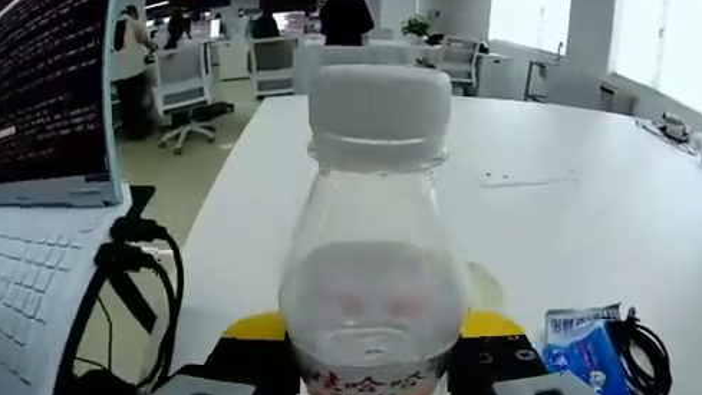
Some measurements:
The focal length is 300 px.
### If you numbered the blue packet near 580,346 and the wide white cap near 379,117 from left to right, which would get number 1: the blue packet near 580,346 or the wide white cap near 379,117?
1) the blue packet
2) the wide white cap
2) the wide white cap

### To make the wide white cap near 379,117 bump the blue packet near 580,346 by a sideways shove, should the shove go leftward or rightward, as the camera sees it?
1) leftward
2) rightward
2) rightward

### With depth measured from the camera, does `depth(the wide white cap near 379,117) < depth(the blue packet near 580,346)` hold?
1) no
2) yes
2) yes

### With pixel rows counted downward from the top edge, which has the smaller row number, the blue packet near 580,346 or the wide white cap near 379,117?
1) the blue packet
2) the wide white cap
2) the wide white cap

